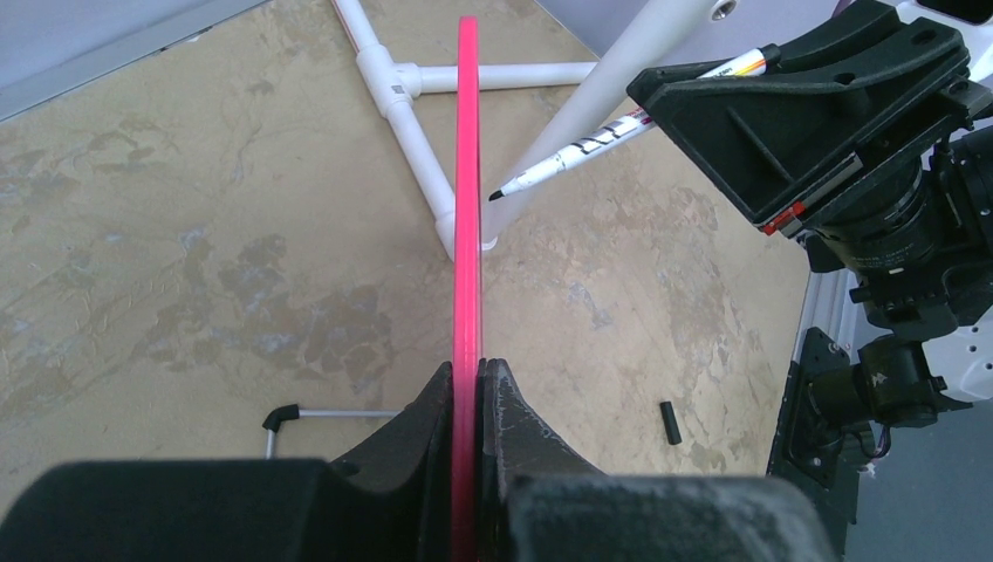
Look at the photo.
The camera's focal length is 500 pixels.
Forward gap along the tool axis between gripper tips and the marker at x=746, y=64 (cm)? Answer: about 12.4 cm
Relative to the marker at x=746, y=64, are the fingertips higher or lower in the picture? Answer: lower
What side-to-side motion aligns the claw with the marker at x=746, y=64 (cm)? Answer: right by 10.8 cm
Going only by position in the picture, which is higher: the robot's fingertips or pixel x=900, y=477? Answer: the robot's fingertips
